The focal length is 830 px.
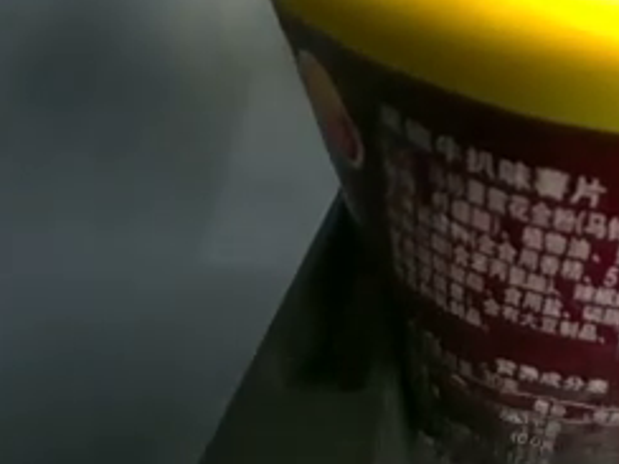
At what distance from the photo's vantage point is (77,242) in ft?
0.92

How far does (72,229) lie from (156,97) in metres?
0.06

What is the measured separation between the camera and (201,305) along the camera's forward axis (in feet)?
0.86

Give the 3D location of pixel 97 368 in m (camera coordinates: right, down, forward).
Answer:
(-0.057, 0.038, 0.257)

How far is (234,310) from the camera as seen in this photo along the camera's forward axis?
0.854ft

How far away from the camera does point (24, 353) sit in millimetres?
262

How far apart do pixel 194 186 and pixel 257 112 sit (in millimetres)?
36

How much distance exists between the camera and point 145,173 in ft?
0.96

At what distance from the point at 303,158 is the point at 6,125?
0.339ft

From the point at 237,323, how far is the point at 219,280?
0.02 m

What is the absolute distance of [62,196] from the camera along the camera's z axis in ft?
0.96

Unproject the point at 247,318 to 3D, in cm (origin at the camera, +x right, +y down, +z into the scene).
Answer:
(-1.7, 2.5, 25.8)

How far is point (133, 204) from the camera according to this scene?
287 mm

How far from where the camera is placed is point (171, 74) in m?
0.32

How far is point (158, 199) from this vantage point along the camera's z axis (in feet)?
0.94

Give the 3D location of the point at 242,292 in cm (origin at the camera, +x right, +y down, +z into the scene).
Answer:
(-1.8, 1.8, 26.3)
